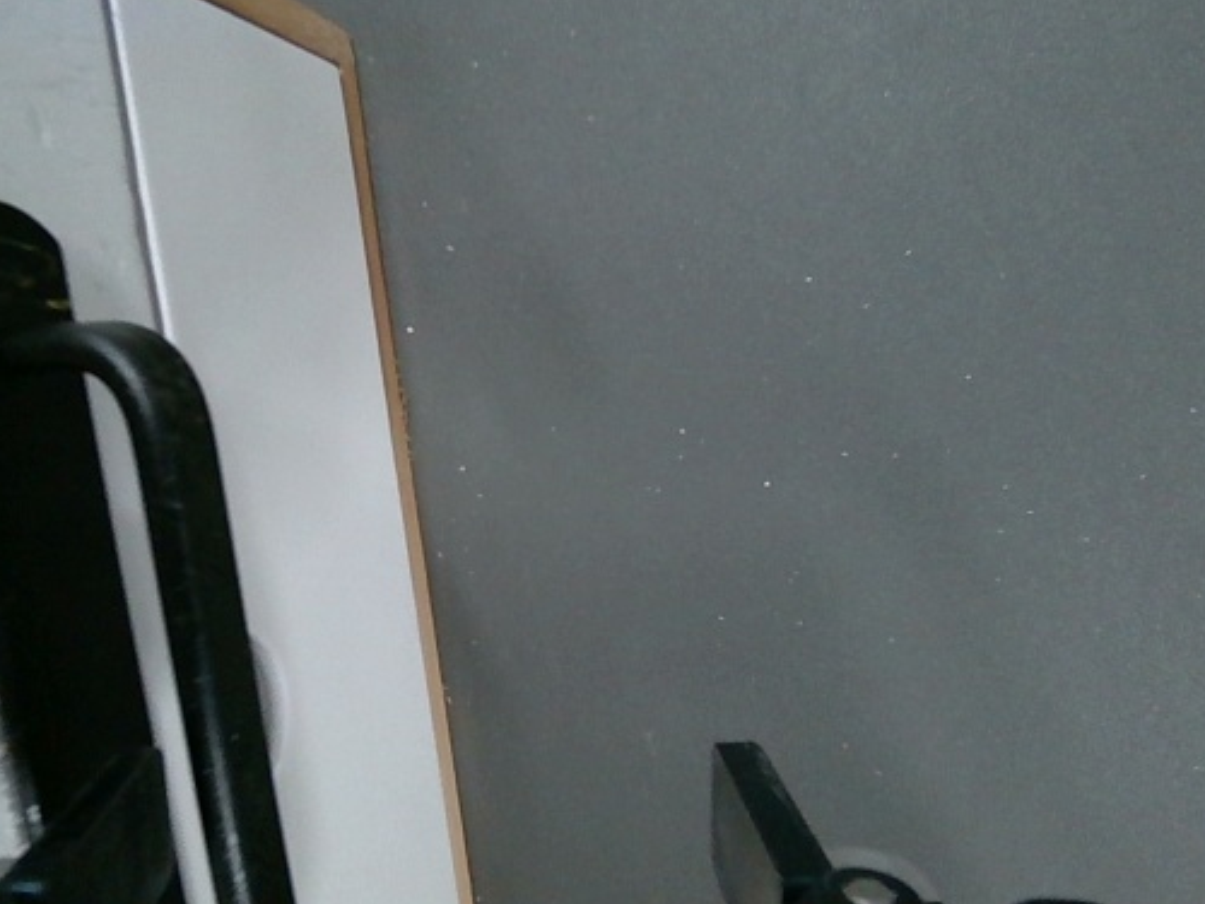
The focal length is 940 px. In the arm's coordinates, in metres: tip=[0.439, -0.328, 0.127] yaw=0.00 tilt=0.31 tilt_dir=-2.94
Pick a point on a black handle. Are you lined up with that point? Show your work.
Black handle: pixel (181, 589)
Where the gripper would land: (597, 588)
Offset right in the image ≈ -0.031 m
Offset up in the image ≈ 0.045 m
Image right, in the arm's axes = (cos(yaw), sin(yaw)) = (cos(0.00), sin(0.00)) = (1.000, 0.000)
Image up, in the arm's axes = (-sin(yaw), cos(yaw)) = (0.000, 1.000)
Move = offset right · image right + offset up · image up = -0.031 · (1.000, 0.000) + 0.045 · (0.000, 1.000) = (-0.031, 0.045) m
Goal = tip + move = (0.439, -0.328) + (-0.031, 0.045) = (0.408, -0.283) m
Length of the move = √((-0.031)² + 0.045²) = 0.055 m
Lined up (within 0.02 m)? 0.055 ≥ 0.02, so no
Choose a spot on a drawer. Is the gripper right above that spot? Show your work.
Drawer: pixel (268, 492)
Where the gripper would land: (597, 588)
Offset right in the image ≈ -0.059 m
Offset up in the image ≈ 0.045 m
Image right, in the arm's axes = (cos(yaw), sin(yaw)) = (cos(0.00), sin(0.00)) = (1.000, 0.000)
Image up, in the arm's axes = (-sin(yaw), cos(yaw)) = (0.000, 1.000)
Move = offset right · image right + offset up · image up = -0.059 · (1.000, 0.000) + 0.045 · (0.000, 1.000) = (-0.059, 0.045) m
Goal = tip + move = (0.439, -0.328) + (-0.059, 0.045) = (0.380, -0.283) m
Length of the move = √((-0.059)² + 0.045²) = 0.074 m
Lined up (within 0.02 m)? 0.074 ≥ 0.02, so no
